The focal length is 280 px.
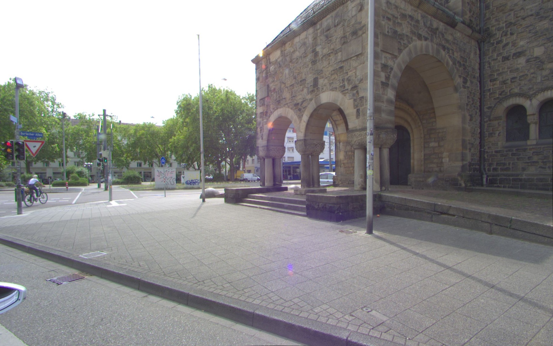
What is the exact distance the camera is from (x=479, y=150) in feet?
39.3

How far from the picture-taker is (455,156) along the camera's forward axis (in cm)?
1145

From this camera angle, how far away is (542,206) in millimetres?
8039

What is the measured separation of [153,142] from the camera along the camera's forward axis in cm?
7888

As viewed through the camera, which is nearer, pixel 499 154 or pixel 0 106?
pixel 499 154

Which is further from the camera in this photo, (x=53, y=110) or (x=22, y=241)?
(x=53, y=110)

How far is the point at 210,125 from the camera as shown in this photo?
59149mm

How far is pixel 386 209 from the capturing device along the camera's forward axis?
8070 mm

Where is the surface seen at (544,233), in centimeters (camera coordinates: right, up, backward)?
(460, -92, -486)

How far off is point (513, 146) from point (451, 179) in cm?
267

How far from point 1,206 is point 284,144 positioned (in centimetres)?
1598

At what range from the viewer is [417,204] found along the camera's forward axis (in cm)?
724

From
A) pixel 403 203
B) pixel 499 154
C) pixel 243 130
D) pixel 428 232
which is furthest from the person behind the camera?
pixel 243 130

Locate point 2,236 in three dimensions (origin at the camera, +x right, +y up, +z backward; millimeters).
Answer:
(-6920, -1409, -7122)

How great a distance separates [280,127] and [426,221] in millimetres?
7859

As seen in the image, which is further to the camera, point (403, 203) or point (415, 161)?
point (415, 161)

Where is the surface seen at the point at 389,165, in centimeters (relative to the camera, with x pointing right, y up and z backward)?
(349, 39, -875)

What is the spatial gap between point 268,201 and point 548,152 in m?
10.4

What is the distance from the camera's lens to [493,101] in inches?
464

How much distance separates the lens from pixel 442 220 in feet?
21.8

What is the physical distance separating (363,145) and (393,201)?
1.89m

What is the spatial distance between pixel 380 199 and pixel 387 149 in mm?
1592

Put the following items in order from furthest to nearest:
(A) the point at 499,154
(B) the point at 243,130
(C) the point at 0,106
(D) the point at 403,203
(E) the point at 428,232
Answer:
(B) the point at 243,130, (C) the point at 0,106, (A) the point at 499,154, (D) the point at 403,203, (E) the point at 428,232
